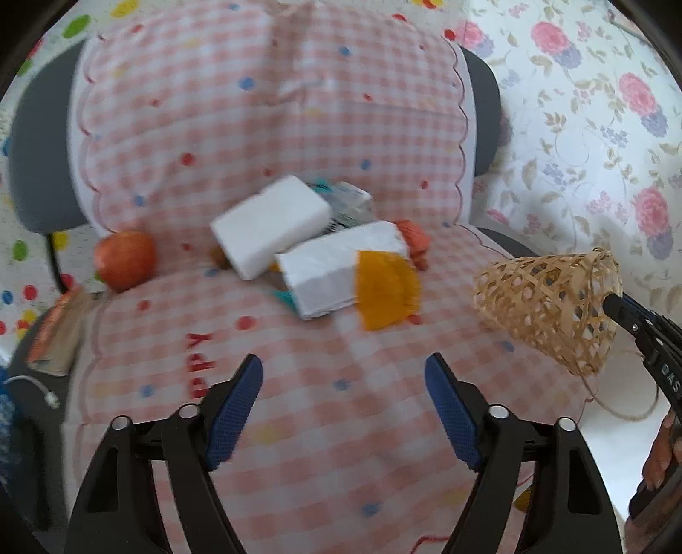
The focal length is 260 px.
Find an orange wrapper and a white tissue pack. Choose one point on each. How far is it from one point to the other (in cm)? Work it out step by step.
Orange wrapper: at (413, 240), depth ≈ 28.6 cm
White tissue pack: at (336, 268), depth ≈ 23.1 cm
Difference across the image ≈ 9.3 cm
Depth difference = 28.6 - 23.1 = 5.5 cm
Distance = sqrt(difference across the image^2 + depth difference^2) = sqrt(9.3^2 + 5.5^2) = 10.8 cm
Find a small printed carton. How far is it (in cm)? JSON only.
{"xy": [351, 202], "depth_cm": 28.6}
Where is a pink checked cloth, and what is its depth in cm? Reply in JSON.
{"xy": [273, 106], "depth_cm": 22.3}
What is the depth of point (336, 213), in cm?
27.4
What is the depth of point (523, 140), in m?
0.464
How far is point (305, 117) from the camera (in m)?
0.249
